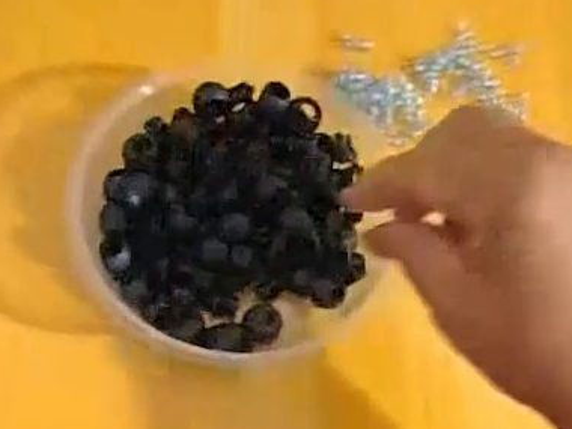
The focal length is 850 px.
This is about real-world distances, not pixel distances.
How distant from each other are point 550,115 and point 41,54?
0.279 meters

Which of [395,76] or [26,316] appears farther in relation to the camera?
[395,76]

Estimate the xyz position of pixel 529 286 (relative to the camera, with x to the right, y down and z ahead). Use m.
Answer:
(0.076, 0.023, 0.272)

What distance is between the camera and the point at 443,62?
471mm

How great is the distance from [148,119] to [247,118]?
0.046 m

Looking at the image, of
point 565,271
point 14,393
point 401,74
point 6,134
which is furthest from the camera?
point 401,74

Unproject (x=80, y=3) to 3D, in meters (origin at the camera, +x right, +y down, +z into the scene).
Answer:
(-0.114, -0.117, 0.467)

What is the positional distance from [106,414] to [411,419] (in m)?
0.136

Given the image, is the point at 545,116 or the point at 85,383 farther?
the point at 545,116

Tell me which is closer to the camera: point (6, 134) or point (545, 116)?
point (6, 134)

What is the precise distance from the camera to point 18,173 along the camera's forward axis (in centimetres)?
41.2

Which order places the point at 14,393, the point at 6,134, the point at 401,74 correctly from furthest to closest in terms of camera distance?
the point at 401,74, the point at 6,134, the point at 14,393

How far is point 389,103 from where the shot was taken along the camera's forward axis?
451 mm

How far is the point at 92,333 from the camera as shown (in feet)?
1.281

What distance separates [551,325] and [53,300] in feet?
0.744

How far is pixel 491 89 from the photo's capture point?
470 millimetres

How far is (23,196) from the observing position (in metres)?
0.407

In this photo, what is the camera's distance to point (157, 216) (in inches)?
14.72

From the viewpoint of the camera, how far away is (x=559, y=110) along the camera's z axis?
0.481m

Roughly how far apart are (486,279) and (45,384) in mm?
206

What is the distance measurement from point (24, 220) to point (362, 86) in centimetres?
18.5

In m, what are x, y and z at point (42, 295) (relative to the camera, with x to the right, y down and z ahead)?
(-0.113, 0.038, 0.392)

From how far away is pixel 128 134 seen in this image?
15.20 inches
